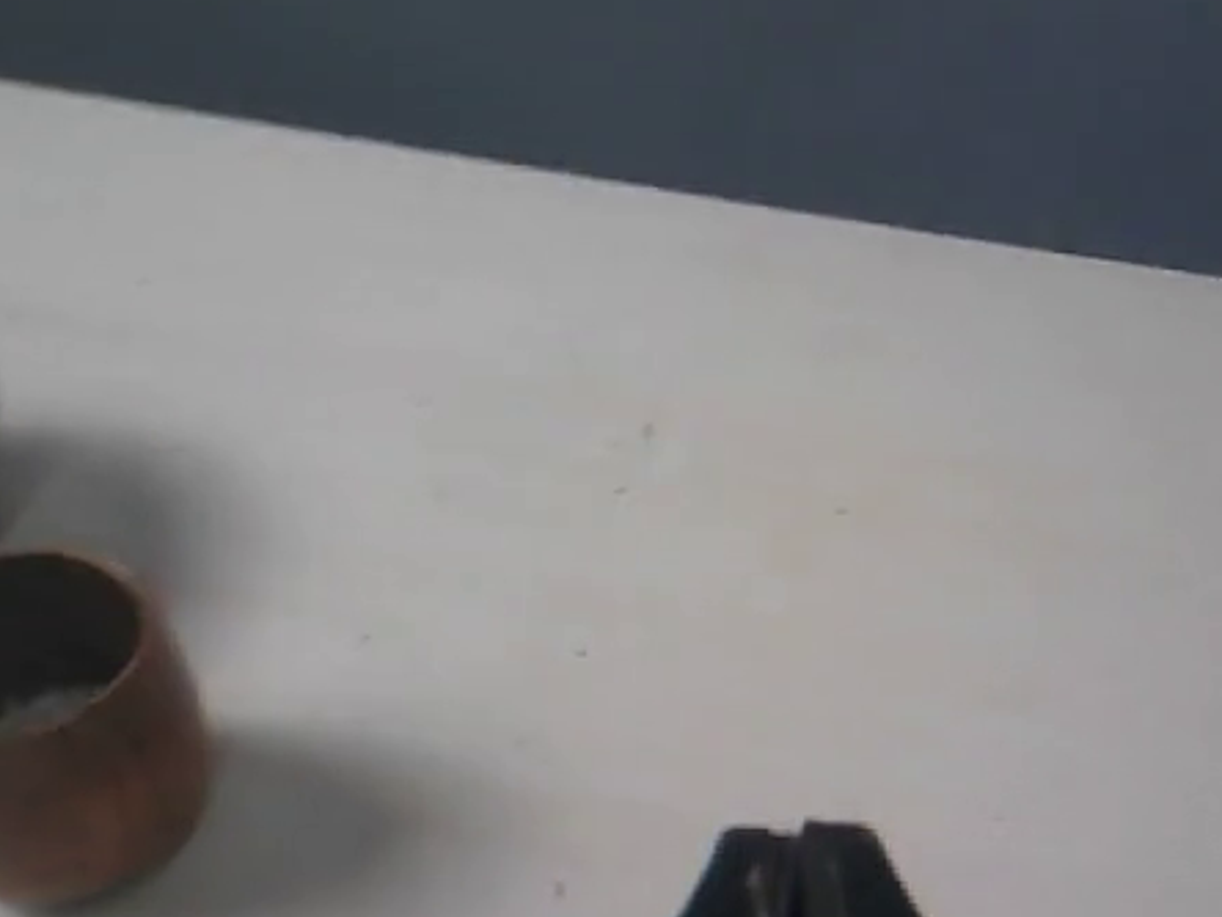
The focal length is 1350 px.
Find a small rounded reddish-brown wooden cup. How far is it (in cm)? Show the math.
Location: (70, 733)
Edges: (70, 554), (70, 901)
Apparent span = 901 - 554 = 347 px
Real span: about 9.2 cm
Depth = focal length * real span / apparent span = 1350 * 9.2 / 347 = 35.8 cm
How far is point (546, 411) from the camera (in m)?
0.539
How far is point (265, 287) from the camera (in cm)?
57.2
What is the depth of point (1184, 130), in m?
0.882
